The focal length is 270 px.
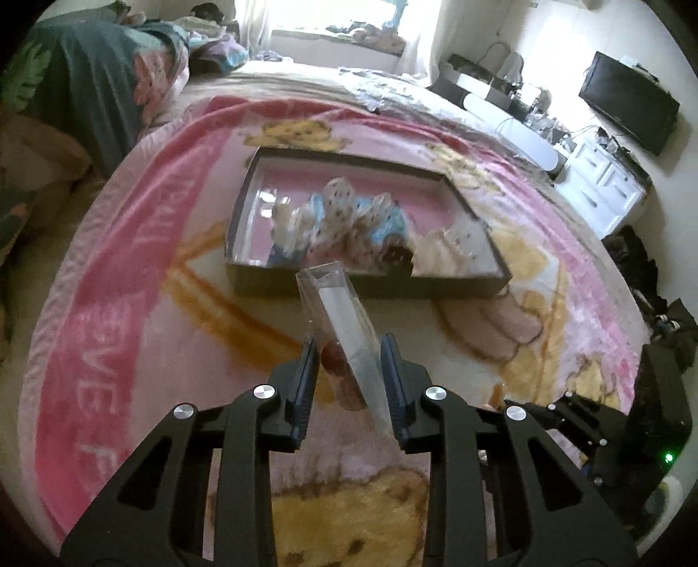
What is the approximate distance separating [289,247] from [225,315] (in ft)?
0.266

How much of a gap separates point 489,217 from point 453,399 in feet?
1.458

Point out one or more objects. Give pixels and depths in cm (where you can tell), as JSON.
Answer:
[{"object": "dark shallow box", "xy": [367, 286], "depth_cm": 23.7}, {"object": "pink cartoon blanket", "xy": [153, 305], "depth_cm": 19.4}, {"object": "clear plastic packet", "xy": [345, 323]}, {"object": "TV", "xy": [628, 105]}, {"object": "white dresser", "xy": [607, 183]}]

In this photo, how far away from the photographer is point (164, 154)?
32.3 cm

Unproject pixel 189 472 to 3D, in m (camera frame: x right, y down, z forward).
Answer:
(-0.041, 0.050, 0.046)

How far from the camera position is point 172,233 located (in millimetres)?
250

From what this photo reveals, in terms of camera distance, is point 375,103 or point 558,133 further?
point 558,133

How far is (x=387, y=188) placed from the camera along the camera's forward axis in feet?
1.273

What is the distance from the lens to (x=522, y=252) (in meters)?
0.387

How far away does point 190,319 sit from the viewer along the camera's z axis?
0.198m

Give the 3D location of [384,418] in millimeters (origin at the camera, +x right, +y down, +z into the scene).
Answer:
(17, 67, 115)

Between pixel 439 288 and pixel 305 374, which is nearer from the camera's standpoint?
pixel 305 374

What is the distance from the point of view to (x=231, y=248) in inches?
8.58

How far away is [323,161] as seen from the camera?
366 millimetres

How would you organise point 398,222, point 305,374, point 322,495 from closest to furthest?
point 305,374 → point 322,495 → point 398,222

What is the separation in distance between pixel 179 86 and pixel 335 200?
0.623 metres

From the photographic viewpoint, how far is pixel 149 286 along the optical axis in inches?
8.06

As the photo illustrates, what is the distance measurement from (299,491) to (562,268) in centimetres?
54.8
